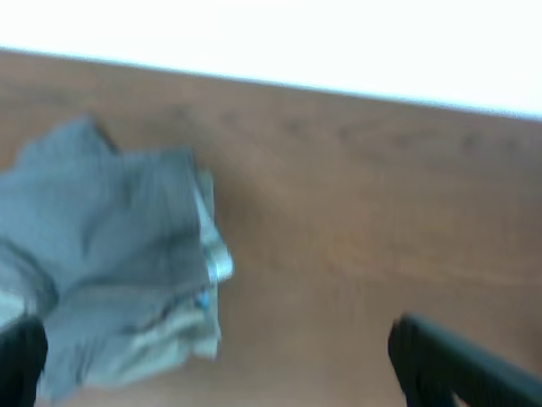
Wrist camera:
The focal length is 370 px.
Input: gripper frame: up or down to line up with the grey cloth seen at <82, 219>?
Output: Down.
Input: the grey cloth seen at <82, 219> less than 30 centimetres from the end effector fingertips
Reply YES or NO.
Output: NO.
